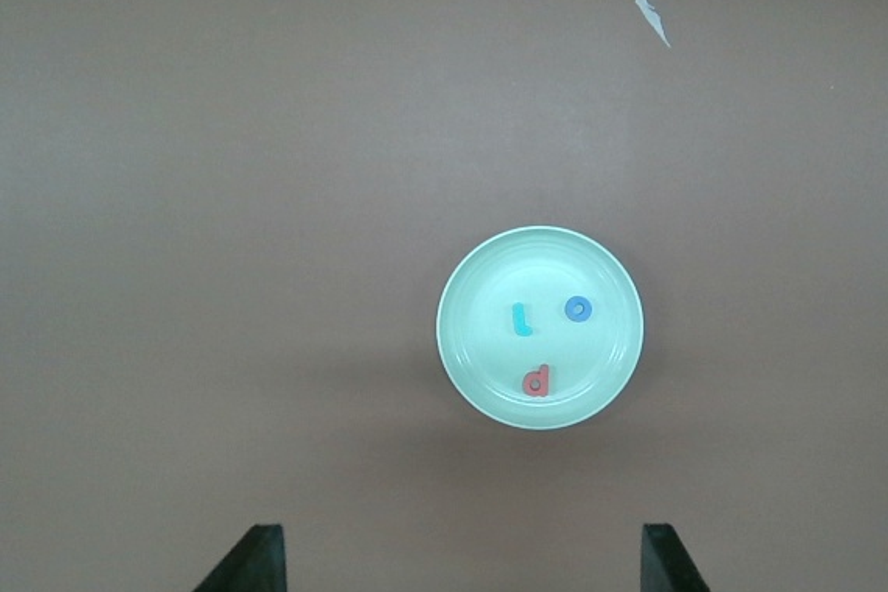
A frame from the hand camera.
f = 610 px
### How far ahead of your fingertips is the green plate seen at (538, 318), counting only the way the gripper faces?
Around 43.4 cm forward.

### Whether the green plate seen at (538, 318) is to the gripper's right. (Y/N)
Y

